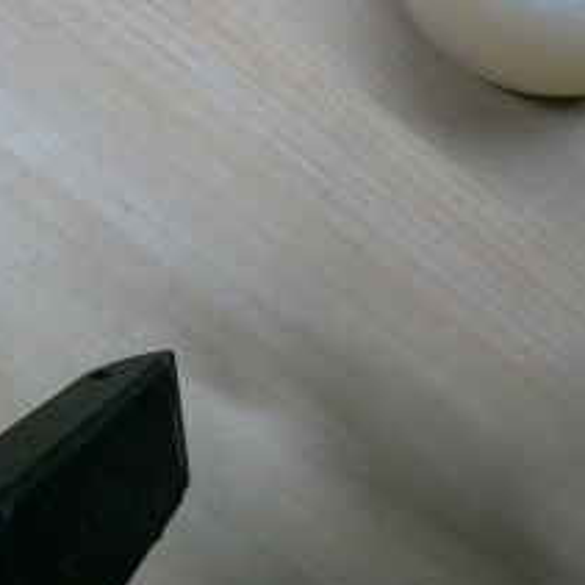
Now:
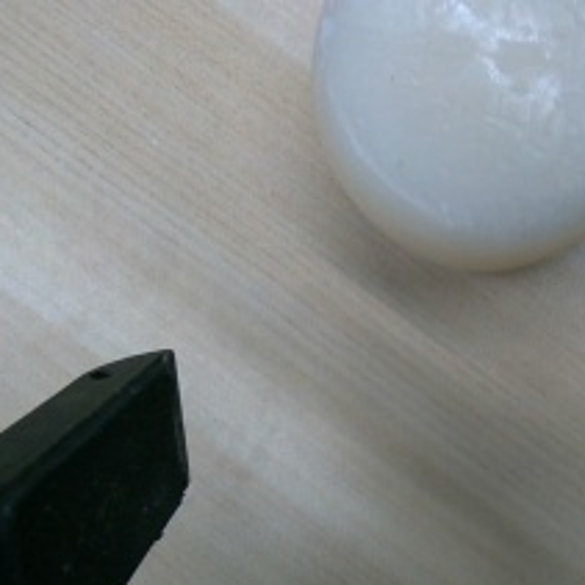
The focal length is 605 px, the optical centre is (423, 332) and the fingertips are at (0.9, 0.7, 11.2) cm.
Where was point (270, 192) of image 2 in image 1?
[296, 3]
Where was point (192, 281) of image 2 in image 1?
[196, 110]
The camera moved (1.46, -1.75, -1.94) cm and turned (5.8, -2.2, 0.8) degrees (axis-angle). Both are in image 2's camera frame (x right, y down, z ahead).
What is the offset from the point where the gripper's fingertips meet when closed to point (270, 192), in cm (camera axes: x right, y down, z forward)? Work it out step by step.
Same point in image 1: (296, 3)
Lens distortion: small
Corrected for the turn = (296, 3) rotated by (-5.8, 2.2, -0.8) degrees = (322, 82)
Shift in y = 82 − 192 = -110 px
Pixels from centre = 82 − 332 = -250 px
Depth = (focal length × move down − pixels from centre × move ahead) ÷ shift = (605 × (-1.75) − (-250) × (-1.94)) ÷ (-110) = (-1058.75 − 485) ÷ (-110) = -1543.75 ÷ (-110) = 14.0 cm
Right of the camera = (x − centre x) × depth ÷ focal length = (270 − 423) × 14.0 ÷ 605 = -3.5 cm
Down from the camera = (y − centre y) × depth ÷ focal length = (192 − 332) × 14.0 ÷ 605 = -3.2 cm
From the fingertips = (right, down, depth) − fingertips = (-3.5, -3.2, 14.0) − (0.9, 0.7, 11.2) = (-4.4, -3.9, 2.8) cm
Between the fingers? no
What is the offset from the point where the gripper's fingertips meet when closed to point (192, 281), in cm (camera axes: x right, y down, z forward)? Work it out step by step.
Same point in image 1: (196, 110)
Lens distortion: small
Corrected for the turn = (196, 110) rotated by (-5.8, 2.2, -0.8) degrees = (226, 183)
Shift in y = 183 − 281 = -98 px
Pixels from centre = 183 − 332 = -149 px
Depth = (focal length × move down − pixels from centre × move ahead) ÷ shift = (605 × (-1.75) − (-149) × (-1.94)) ÷ (-98) = (-1058.75 − 289.06) ÷ (-98) = -1347.81 ÷ (-98) = 13.8 cm
Right of the camera = (x − centre x) × depth ÷ focal length = (192 − 423) × 13.8 ÷ 605 = -5.3 cm
Down from the camera = (y − centre y) × depth ÷ focal length = (281 − 332) × 13.8 ÷ 605 = -1.2 cm
From the fingertips = (right, down, depth) − fingertips = (-5.3, -1.2, 13.8) − (0.9, 0.7, 11.2) = (-6.2, -1.9, 2.6) cm
Between the fingers? no
